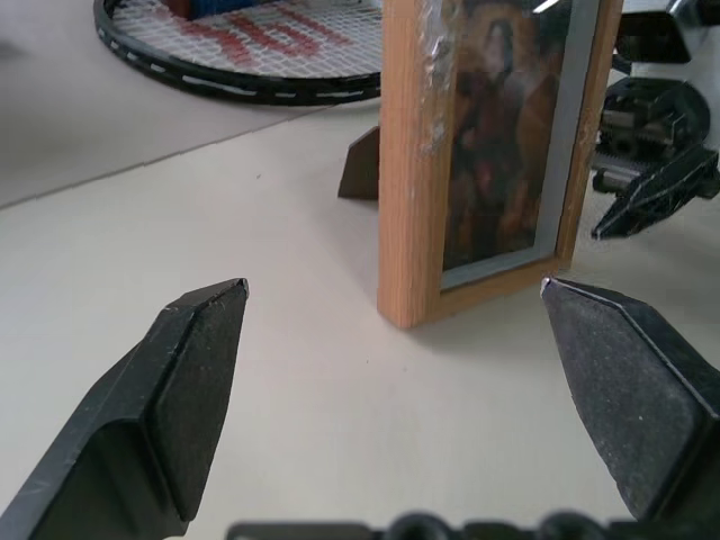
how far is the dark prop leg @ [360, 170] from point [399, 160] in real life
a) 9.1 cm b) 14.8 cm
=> a
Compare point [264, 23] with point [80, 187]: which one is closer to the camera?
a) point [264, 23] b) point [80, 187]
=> b
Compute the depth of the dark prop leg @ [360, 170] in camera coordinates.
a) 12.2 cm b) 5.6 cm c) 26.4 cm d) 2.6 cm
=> c
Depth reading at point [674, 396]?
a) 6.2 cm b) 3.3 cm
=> a
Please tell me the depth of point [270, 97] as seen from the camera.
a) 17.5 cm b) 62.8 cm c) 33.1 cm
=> c
